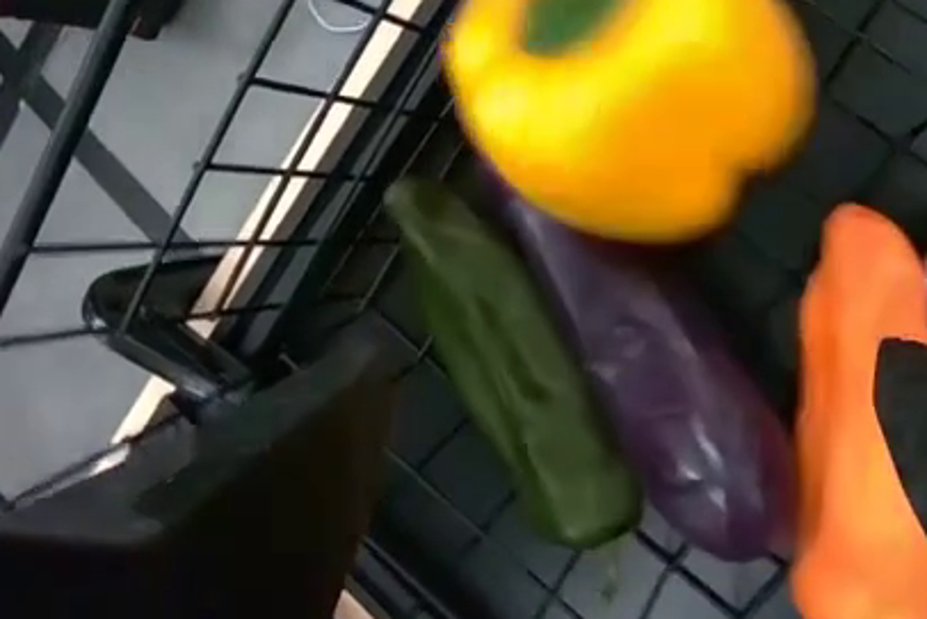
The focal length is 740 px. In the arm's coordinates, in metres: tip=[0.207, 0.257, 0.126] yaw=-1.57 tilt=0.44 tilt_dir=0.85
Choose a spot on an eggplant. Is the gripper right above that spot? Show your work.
Eggplant: at (667, 403)
Where the gripper would land: (741, 276)
Offset right in the image ≈ -0.014 m
Offset up in the image ≈ -0.030 m
Image right, in the arm's axes = (cos(yaw), sin(yaw)) = (cos(-1.57), sin(-1.57)) = (0.001, -1.000)
Image up, in the arm's axes = (-sin(yaw), cos(yaw)) = (1.000, 0.001)
Move = offset right × image right + offset up × image up = -0.014 × (0.001, -1.000) + (-0.030) × (1.000, 0.001) = (-0.030, 0.014) m
Target = tip + move = (0.207, 0.257) + (-0.030, 0.014) = (0.177, 0.271) m
Length of the move = √((-0.030)² + 0.014²) = 0.033 m
Lined up (within 0.02 m)? 0.033 ≥ 0.02, so no
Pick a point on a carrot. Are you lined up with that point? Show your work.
Carrot: at (855, 421)
Where the gripper would land: (741, 276)
Offset right in the image ≈ 0.033 m
Offset up in the image ≈ -0.031 m
Image right, in the arm's axes = (cos(yaw), sin(yaw)) = (cos(-1.57), sin(-1.57)) = (0.001, -1.000)
Image up, in the arm's axes = (-sin(yaw), cos(yaw)) = (1.000, 0.001)
Move = offset right × image right + offset up × image up = 0.033 × (0.001, -1.000) + (-0.031) × (1.000, 0.001) = (-0.031, -0.033) m
Target = tip + move = (0.207, 0.257) + (-0.031, -0.033) = (0.176, 0.224) m
Length of the move = √((-0.031)² + (-0.033)²) = 0.045 m
Lined up (within 0.02 m)? 0.045 ≥ 0.02, so no
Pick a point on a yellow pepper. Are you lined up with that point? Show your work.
Yellow pepper: at (629, 65)
Where the gripper would land: (741, 276)
Offset right in the image ≈ -0.013 m
Offset up in the image ≈ 0.052 m
Image right, in the arm's axes = (cos(yaw), sin(yaw)) = (cos(-1.57), sin(-1.57)) = (0.001, -1.000)
Image up, in the arm's axes = (-sin(yaw), cos(yaw)) = (1.000, 0.001)
Move = offset right × image right + offset up × image up = -0.013 × (0.001, -1.000) + 0.052 × (1.000, 0.001) = (0.052, 0.013) m
Target = tip + move = (0.207, 0.257) + (0.052, 0.013) = (0.259, 0.270) m
Length of the move = √(0.052² + 0.013²) = 0.054 m
Lined up (within 0.02 m)? 0.054 ≥ 0.02, so no
